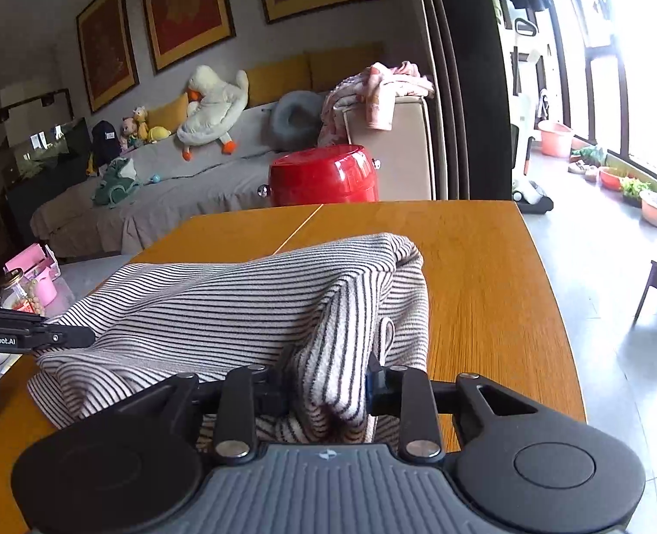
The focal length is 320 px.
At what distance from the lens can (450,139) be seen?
99.6 centimetres

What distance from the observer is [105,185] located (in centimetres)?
176.3

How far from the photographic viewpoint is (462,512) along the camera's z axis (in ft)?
0.126

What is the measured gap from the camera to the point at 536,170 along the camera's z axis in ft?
7.306

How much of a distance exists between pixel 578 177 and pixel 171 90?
10.501 feet

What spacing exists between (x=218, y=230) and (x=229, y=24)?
1819 mm

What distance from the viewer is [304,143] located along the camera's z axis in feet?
4.783

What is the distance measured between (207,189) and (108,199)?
93.6 cm

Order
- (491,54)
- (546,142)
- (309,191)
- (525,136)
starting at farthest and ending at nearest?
1. (546,142)
2. (525,136)
3. (491,54)
4. (309,191)

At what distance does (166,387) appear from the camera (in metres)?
0.076

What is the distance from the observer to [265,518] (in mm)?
39

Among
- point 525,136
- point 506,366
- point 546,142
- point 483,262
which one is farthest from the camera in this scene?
point 546,142

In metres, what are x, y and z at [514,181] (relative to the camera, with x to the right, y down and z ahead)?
(1.033, -0.484, 1.543)

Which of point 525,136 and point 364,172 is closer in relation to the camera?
point 364,172

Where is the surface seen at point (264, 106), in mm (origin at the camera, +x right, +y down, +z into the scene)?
(-335, -852, 1539)

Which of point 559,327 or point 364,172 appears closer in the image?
point 559,327

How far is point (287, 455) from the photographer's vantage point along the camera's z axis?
54 mm

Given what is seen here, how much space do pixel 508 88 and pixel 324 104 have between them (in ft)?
3.199

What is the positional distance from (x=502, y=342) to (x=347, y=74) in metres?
1.665

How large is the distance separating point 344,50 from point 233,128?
73.8 cm

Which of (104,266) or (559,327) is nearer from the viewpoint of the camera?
(559,327)

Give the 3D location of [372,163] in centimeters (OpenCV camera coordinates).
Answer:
(10.4, -24.3, 72.6)

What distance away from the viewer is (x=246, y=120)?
157.8 centimetres
